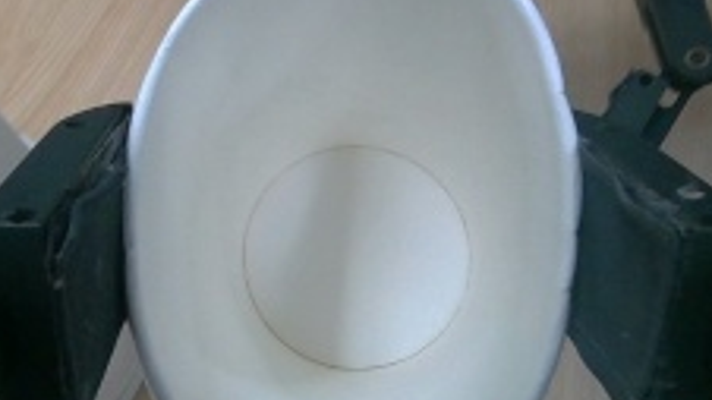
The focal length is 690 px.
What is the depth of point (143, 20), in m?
0.352
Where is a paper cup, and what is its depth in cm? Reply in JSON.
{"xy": [354, 187], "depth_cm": 14.3}
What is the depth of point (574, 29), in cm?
33.3
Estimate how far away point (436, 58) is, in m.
0.118
